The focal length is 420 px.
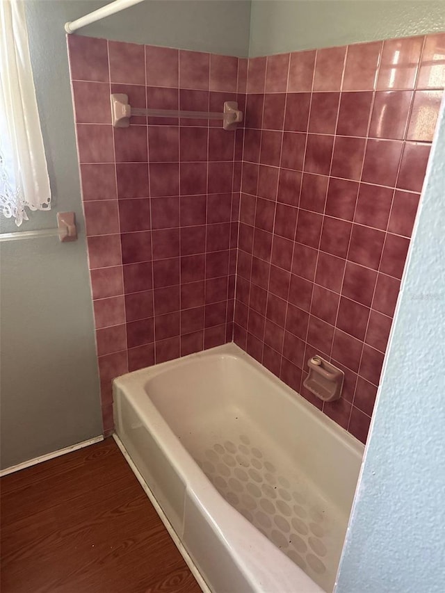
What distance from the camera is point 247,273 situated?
2193mm

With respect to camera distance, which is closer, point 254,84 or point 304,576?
point 304,576

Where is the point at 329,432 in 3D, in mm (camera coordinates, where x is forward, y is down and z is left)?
(1782, 585, -458)

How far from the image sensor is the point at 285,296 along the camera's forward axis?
6.45ft

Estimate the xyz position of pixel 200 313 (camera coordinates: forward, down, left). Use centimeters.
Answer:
(223, 9, 12)

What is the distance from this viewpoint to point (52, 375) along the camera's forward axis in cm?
189

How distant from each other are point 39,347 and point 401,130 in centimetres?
164

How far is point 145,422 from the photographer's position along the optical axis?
1.81 m

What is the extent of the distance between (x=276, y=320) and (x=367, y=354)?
0.54 metres

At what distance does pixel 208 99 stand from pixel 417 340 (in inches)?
68.4

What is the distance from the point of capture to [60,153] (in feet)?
5.25

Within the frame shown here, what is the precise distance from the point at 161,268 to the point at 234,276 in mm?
450

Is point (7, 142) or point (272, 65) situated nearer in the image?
point (7, 142)

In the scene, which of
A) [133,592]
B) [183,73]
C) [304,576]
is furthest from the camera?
[183,73]

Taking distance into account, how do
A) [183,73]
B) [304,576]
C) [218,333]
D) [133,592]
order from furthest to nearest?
[218,333]
[183,73]
[133,592]
[304,576]

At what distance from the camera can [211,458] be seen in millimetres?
1960

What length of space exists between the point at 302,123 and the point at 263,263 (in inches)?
26.2

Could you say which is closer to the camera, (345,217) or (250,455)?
(345,217)

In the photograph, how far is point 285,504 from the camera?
1.75 m

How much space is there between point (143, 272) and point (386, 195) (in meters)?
1.10

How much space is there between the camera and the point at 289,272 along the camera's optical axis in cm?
191

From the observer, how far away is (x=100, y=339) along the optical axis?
6.44 ft

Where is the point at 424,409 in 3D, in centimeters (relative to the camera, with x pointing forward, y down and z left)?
(42, 11, -20)
